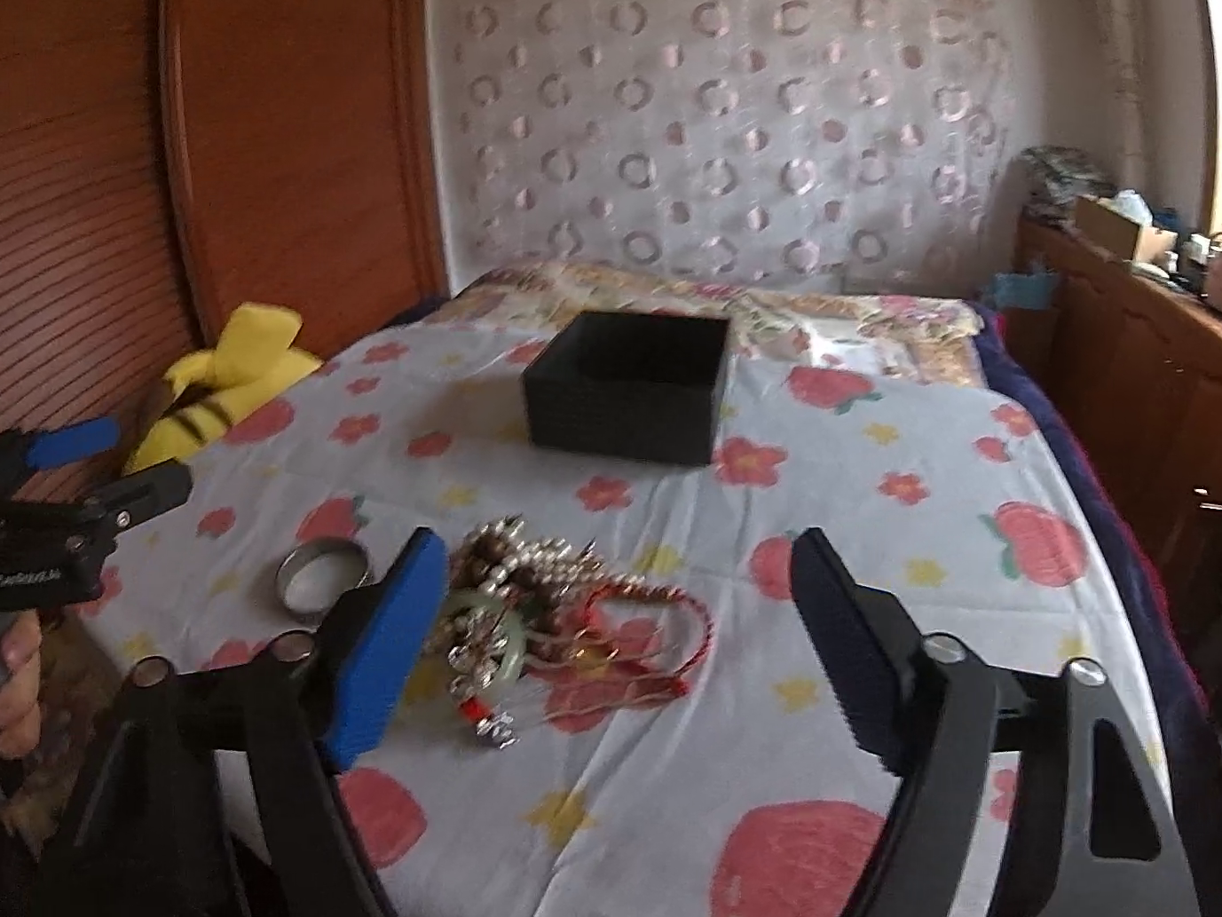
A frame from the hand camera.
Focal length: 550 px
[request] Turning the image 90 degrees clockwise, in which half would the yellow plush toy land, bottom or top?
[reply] top
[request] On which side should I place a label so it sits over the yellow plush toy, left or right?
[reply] left
